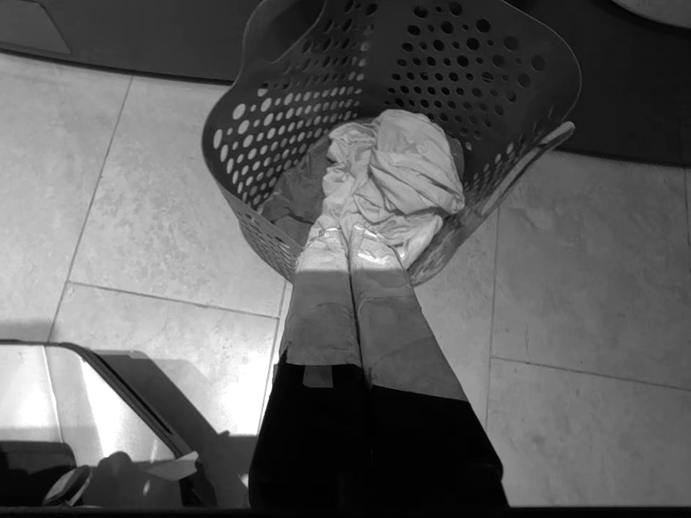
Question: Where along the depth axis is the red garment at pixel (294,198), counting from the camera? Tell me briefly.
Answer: 26.7 inches.

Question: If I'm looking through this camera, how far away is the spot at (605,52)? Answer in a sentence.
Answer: The spot at (605,52) sits about 25.1 inches away.

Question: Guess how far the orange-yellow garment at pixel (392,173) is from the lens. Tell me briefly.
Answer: About 24.7 inches from the camera.

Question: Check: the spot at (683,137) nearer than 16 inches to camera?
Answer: No.

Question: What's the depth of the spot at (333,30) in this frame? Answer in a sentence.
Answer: The camera is 22.5 inches from the spot at (333,30).

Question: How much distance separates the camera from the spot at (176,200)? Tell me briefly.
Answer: Maybe 29.8 inches.

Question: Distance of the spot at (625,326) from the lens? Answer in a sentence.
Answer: It's roughly 31.8 inches from the lens.

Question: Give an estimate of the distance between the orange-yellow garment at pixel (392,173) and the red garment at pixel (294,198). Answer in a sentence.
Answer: I'd say 5.8 inches.

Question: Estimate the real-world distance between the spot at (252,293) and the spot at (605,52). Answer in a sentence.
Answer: I'd say 23.2 inches.

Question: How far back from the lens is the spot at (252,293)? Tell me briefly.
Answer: Around 28.7 inches.

